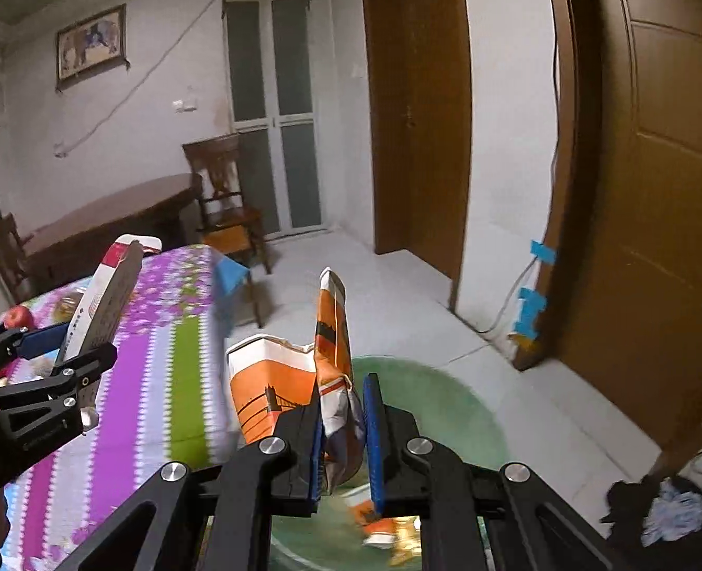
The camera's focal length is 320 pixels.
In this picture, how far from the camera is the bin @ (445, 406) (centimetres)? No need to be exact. 33 cm
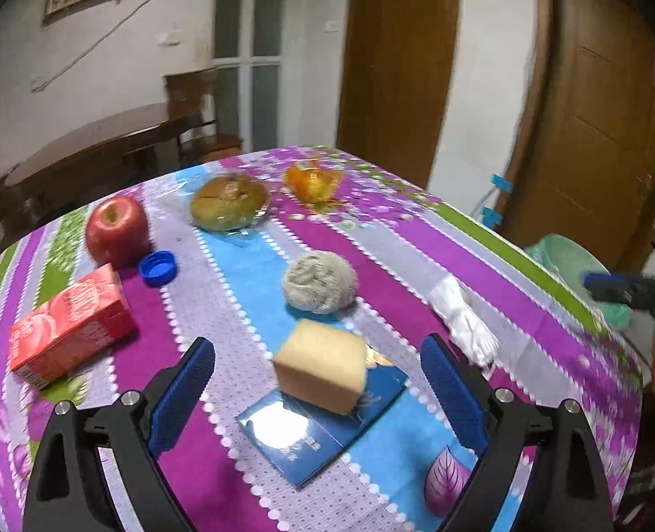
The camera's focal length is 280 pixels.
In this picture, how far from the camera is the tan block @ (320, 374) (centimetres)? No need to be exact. 13 cm
